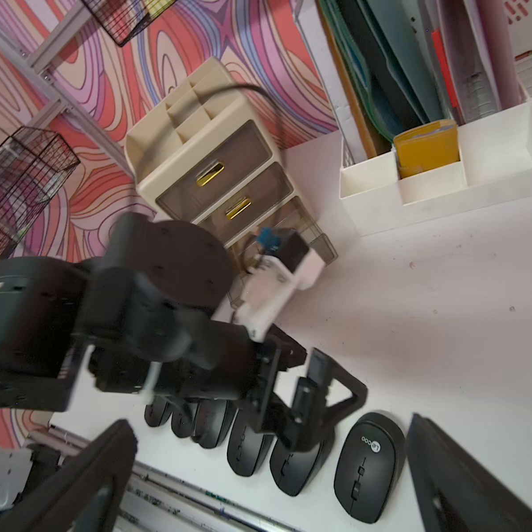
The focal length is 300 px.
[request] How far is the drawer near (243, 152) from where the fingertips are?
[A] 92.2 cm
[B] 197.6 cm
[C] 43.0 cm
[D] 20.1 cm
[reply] C
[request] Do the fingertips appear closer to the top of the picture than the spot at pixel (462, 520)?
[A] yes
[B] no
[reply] A
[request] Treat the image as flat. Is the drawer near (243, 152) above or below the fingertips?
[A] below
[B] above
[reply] B
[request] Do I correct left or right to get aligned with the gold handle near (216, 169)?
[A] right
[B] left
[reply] B
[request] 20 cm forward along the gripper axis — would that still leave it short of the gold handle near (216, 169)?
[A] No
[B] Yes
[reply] B
